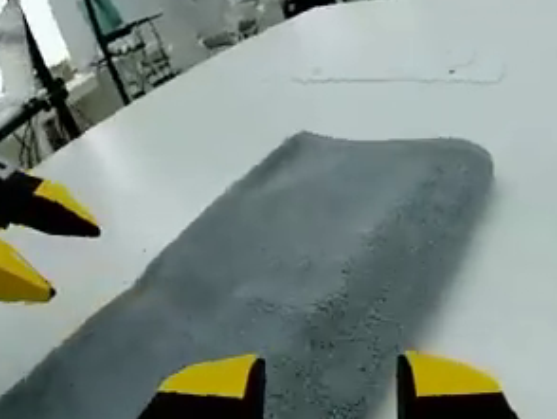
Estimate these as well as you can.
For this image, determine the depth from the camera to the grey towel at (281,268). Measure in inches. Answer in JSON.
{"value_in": 8.6}

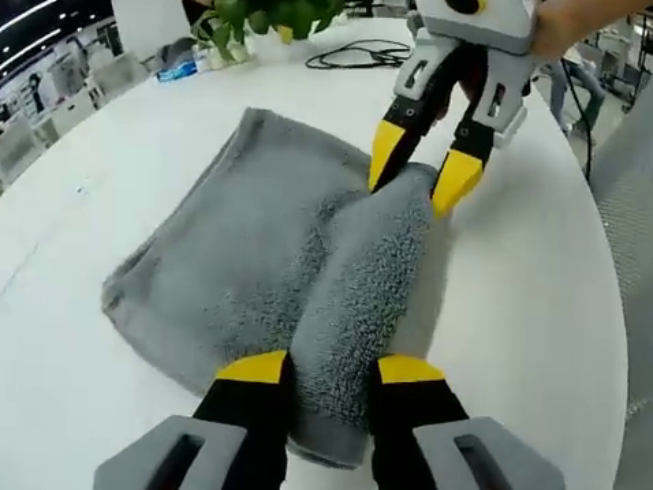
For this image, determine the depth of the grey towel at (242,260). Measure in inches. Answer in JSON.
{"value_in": 6.3}

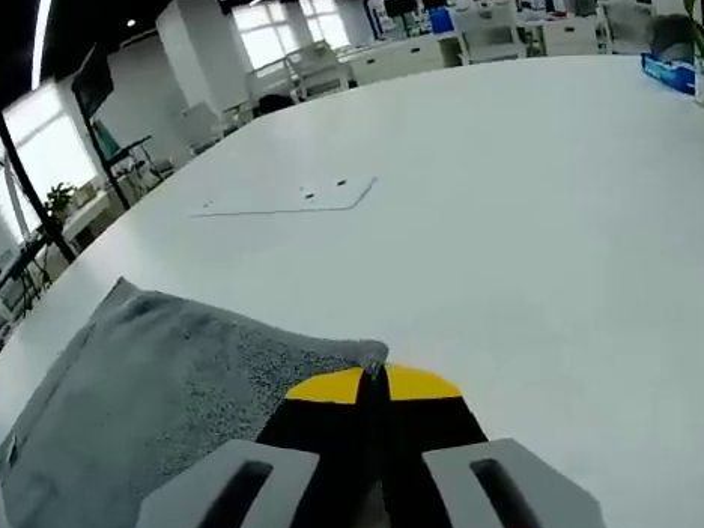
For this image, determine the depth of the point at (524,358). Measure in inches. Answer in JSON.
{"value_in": 4.6}

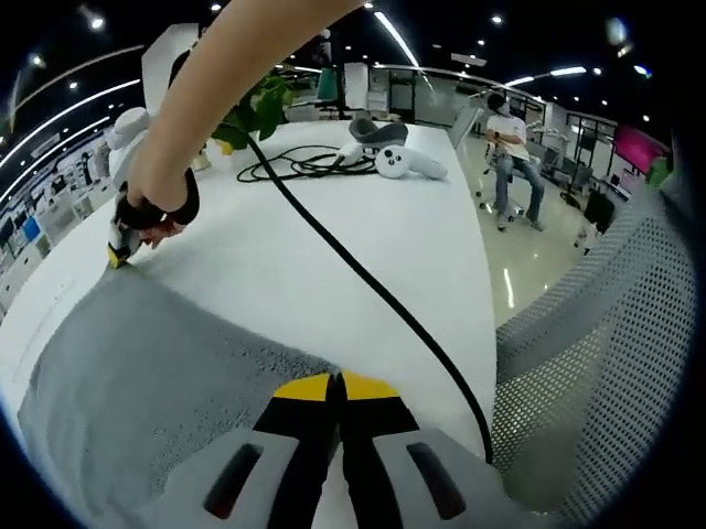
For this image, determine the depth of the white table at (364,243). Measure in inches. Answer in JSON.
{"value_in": 9.7}

